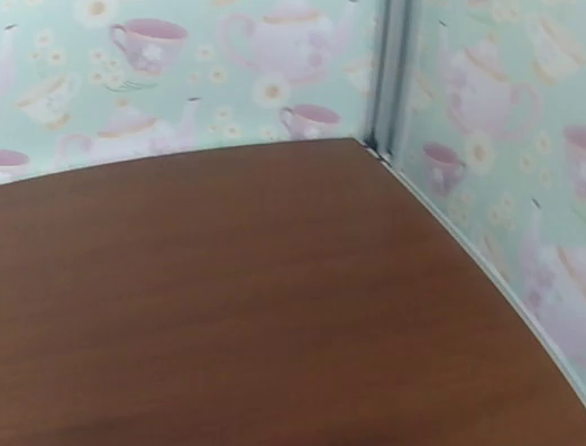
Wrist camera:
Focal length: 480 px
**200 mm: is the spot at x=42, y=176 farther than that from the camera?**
yes

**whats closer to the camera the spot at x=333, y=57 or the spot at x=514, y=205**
the spot at x=514, y=205

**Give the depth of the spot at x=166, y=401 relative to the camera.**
202 mm

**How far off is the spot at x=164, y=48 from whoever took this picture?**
379 mm

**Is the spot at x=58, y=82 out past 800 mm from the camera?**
no

